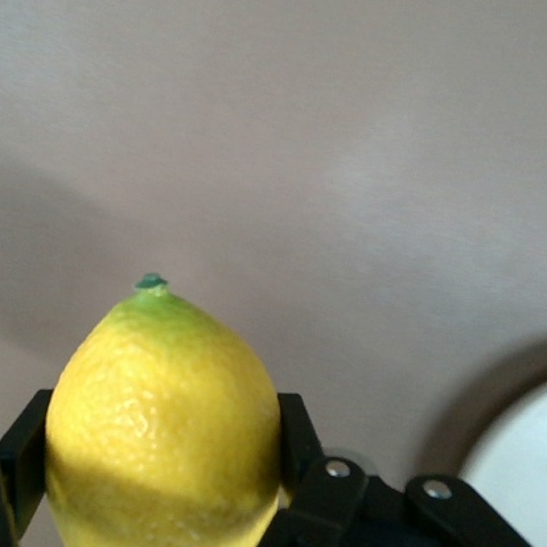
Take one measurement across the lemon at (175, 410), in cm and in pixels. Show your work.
Physical size ~ 6.0 cm
Edge pixels: (48, 410), (278, 410)
Apparent size = 278 - 48 = 230 px
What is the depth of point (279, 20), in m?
0.241
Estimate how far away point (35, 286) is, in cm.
25.8
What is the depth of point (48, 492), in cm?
12.9
